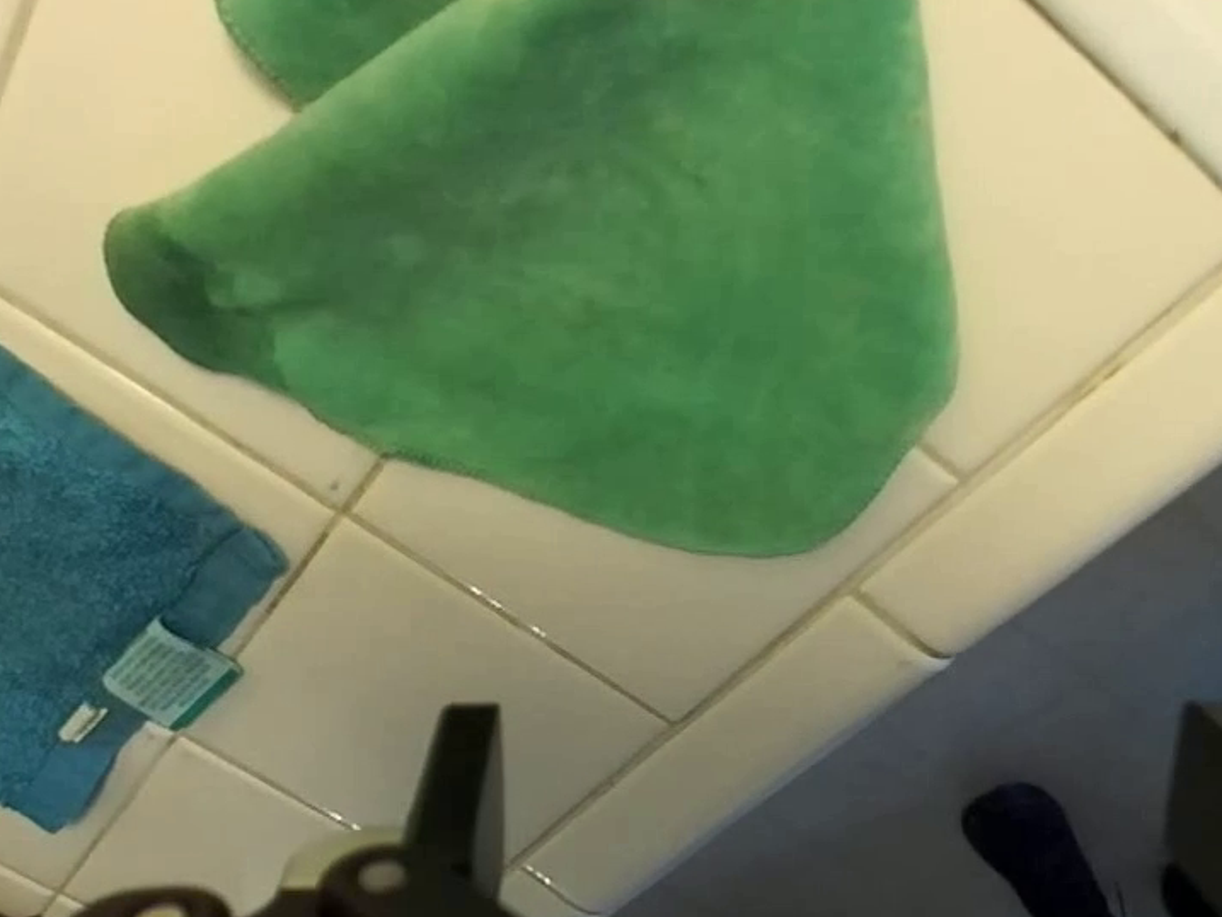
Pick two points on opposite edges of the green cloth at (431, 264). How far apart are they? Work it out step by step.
Actual size ≈ 18.4 cm
Endpoints: (106, 264), (950, 264)
Size in the image = 950 − 106 = 844 px
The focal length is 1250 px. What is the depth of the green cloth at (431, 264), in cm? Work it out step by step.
Depth = focal length × actual size / size in the image = 1250 × 18.4 / 844 = 27.3 cm
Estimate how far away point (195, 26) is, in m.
0.257
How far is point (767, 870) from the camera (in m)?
1.709
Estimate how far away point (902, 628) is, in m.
0.326
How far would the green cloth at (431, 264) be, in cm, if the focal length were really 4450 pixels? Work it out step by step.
Depth = focal length × actual size / size in the image = 4450 × 18.4 / 844 = 97.0 cm
